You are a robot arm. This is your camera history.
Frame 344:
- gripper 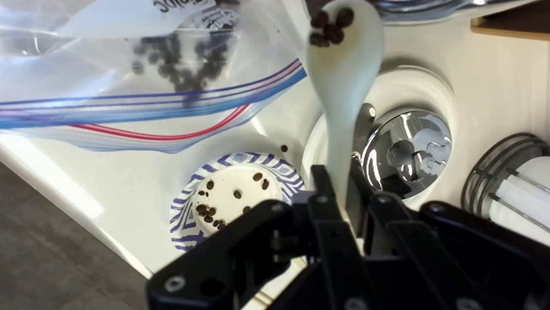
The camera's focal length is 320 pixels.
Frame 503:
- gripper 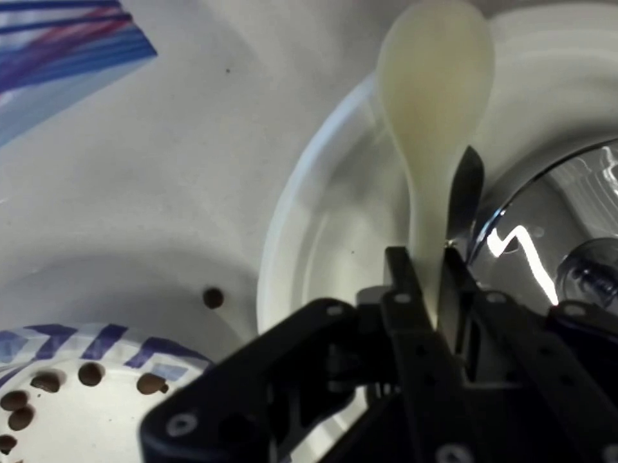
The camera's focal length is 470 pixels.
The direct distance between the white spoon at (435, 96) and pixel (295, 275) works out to 3.0 inches.
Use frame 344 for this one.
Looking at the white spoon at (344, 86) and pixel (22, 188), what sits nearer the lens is the white spoon at (344, 86).
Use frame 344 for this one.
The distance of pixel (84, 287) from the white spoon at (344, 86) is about 62.1 inches.
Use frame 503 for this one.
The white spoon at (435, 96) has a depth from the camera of 5.8 inches.
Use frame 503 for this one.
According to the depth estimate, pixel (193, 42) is 6.3 inches from the camera.
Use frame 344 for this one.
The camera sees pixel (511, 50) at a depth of 16.3 inches.
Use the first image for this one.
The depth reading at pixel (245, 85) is 8.9 inches.
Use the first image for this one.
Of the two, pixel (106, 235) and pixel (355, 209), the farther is pixel (106, 235).
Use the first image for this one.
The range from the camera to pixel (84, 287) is 52.7 inches.
